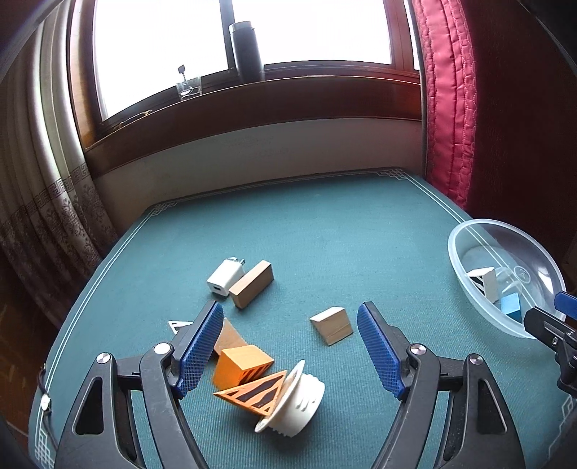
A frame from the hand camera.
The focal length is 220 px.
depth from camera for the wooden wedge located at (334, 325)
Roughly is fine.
Approx. 20 centimeters.

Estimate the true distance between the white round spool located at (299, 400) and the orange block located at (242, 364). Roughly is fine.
Approx. 7 centimeters.

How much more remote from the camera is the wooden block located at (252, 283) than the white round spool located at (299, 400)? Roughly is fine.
Approx. 13 centimeters.

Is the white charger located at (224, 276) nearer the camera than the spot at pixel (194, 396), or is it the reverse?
The spot at pixel (194, 396).

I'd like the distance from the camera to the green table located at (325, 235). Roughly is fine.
Approx. 34 centimeters.

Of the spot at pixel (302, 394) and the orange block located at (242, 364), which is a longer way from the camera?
The orange block located at (242, 364).

